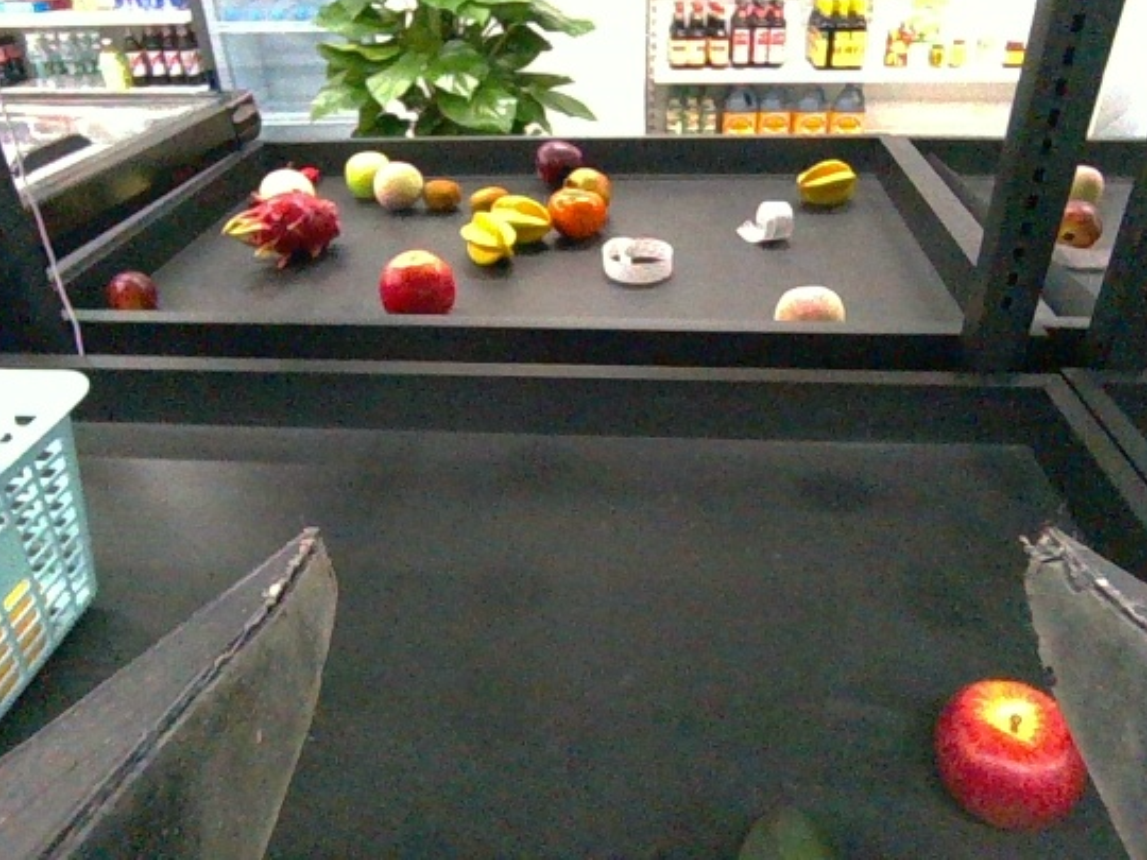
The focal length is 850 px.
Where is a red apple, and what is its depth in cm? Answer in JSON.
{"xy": [415, 277], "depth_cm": 106.0}
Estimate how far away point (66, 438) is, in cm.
58.5
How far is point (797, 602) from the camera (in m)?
0.664
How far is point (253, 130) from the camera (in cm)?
167.1
